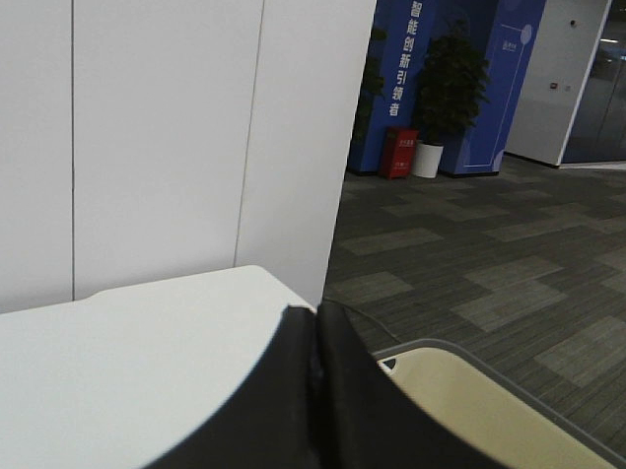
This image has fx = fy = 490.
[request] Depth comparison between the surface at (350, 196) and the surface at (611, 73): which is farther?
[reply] the surface at (611, 73)
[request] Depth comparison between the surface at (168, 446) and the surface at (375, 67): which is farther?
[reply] the surface at (375, 67)
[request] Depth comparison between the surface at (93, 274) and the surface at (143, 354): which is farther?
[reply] the surface at (93, 274)
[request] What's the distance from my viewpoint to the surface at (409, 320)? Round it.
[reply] about 9 feet
